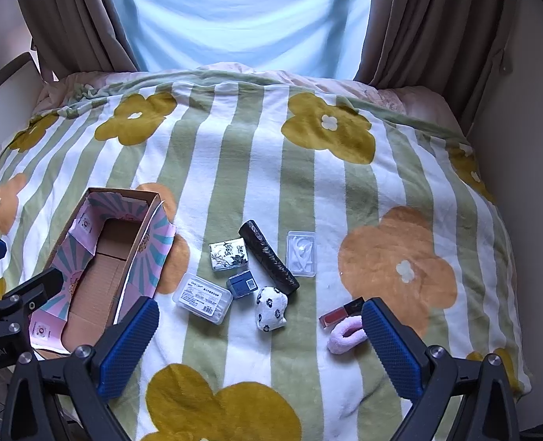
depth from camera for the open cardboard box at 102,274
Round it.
Approx. 0.36 metres.
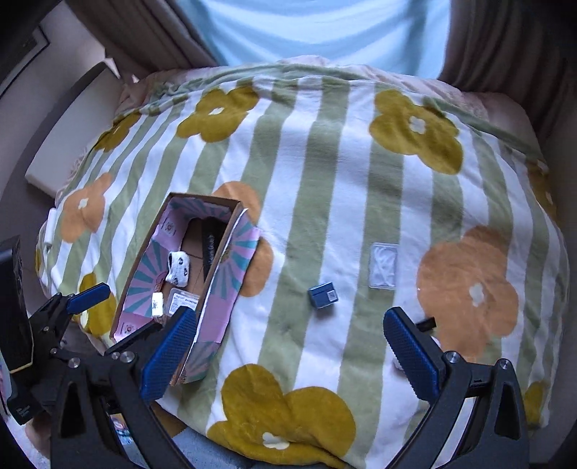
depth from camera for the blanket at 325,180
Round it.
Approx. 0.43 metres.
